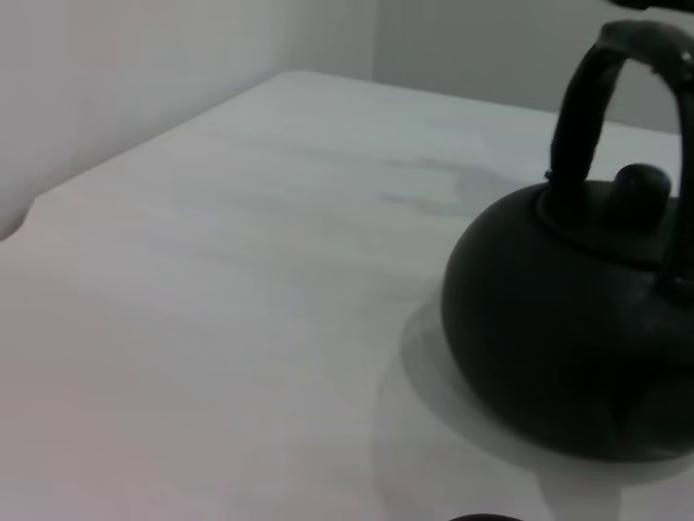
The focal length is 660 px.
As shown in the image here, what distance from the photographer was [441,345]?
32.8cm

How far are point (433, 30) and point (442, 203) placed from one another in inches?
17.30

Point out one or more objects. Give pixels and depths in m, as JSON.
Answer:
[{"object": "pale grey wall", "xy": [478, 42], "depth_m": 0.808}]

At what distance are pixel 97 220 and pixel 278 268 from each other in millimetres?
124

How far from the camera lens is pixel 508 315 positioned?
0.248 meters

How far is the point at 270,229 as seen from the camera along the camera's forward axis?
419 mm

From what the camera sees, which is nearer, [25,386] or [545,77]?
[25,386]

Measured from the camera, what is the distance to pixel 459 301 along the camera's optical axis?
0.271 metres

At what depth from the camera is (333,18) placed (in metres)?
0.766

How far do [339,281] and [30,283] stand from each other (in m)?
0.165

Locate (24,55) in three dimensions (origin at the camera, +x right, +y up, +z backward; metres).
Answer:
(-0.188, 0.124, -0.398)

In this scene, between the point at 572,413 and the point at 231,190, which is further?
the point at 231,190

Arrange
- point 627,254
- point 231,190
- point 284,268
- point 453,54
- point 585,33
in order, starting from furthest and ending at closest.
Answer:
1. point 453,54
2. point 585,33
3. point 231,190
4. point 284,268
5. point 627,254

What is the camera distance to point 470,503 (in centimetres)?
24.8

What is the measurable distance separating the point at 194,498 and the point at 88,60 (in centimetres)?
32.1

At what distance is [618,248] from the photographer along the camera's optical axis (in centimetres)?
23.9

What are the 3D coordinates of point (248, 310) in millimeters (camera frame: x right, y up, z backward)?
(-47, -25, -343)

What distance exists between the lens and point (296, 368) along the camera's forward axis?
0.307 m
